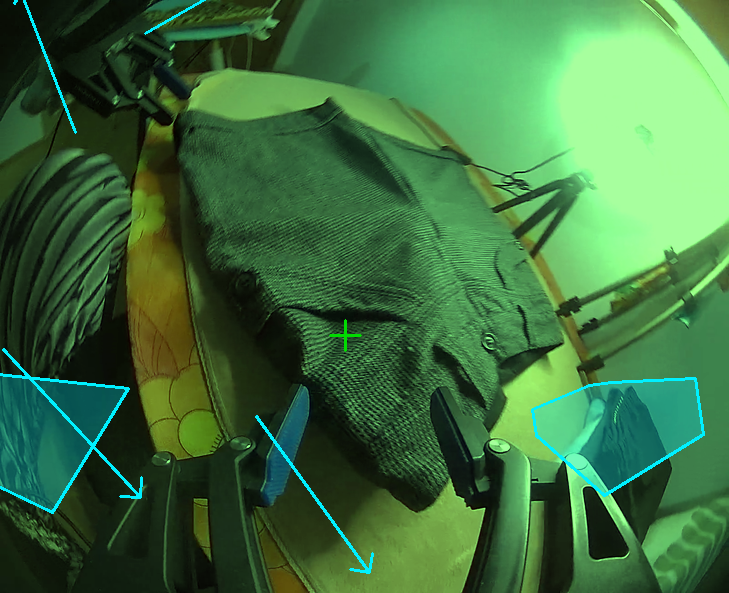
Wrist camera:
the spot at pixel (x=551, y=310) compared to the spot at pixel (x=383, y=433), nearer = spot at pixel (x=383, y=433)
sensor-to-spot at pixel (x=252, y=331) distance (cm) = 16.6
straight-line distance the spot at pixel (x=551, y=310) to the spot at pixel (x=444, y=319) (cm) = 25.3
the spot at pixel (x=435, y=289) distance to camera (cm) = 20.0
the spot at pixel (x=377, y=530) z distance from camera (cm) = 15.0
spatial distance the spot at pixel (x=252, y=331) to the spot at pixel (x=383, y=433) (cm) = 10.1
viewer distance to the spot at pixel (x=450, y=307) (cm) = 19.8
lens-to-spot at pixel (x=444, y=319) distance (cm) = 18.1
